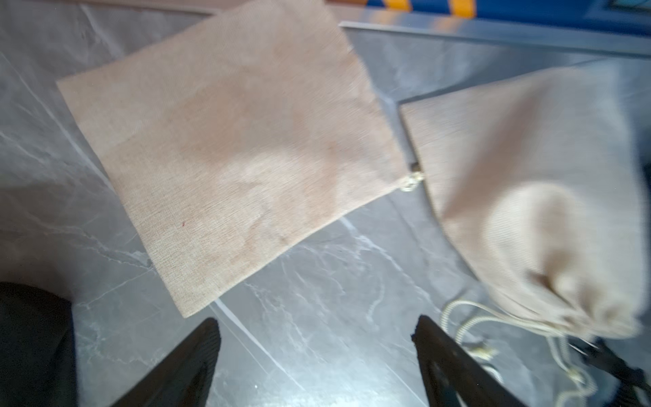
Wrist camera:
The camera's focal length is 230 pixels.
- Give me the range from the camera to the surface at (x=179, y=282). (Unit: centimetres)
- Depth: 19.4 centimetres.
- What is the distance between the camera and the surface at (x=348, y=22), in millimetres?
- 239 millimetres, roughly.
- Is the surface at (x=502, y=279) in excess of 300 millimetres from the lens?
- no
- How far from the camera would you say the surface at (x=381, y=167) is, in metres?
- 0.218 metres or so.
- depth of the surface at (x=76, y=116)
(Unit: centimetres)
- The surface at (x=76, y=116) sits about 19.0 centimetres away.
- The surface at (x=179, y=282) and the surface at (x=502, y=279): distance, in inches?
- roughly 10.5 inches
